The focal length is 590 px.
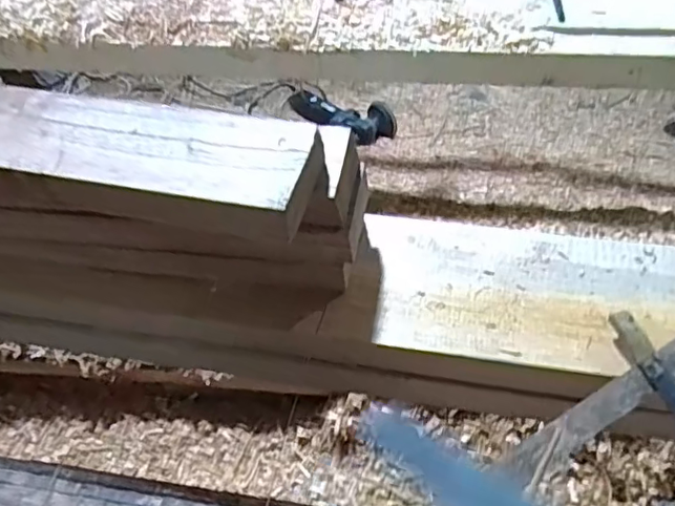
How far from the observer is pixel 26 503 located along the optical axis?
38.5cm

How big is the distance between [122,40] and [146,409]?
0.484 m

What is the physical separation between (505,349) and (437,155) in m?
0.997

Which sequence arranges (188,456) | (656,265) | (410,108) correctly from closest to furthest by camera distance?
(656,265)
(188,456)
(410,108)

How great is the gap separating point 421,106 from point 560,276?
117.0 centimetres

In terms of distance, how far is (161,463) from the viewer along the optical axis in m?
0.776

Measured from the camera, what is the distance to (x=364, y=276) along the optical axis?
0.436m

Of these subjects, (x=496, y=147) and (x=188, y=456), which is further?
(x=496, y=147)

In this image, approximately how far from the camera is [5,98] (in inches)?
16.43

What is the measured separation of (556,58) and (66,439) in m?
0.797

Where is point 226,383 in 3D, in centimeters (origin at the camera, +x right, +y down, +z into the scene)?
(-14.0, 16.5, 75.4)

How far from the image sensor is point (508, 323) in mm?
398

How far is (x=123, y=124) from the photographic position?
0.379 meters

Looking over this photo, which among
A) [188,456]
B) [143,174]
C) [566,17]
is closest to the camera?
[143,174]

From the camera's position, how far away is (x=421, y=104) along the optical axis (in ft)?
5.006

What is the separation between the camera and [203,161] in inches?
13.83

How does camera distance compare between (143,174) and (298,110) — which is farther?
(298,110)

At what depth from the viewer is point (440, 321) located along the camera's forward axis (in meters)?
0.406

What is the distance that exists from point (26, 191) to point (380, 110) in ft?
3.560

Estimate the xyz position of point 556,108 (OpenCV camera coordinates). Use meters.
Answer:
(0.548, -0.360, 1.439)

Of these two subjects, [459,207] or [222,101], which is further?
[222,101]

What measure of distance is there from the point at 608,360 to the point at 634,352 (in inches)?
0.70

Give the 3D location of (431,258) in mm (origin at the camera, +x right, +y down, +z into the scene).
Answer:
(71, 4, 439)
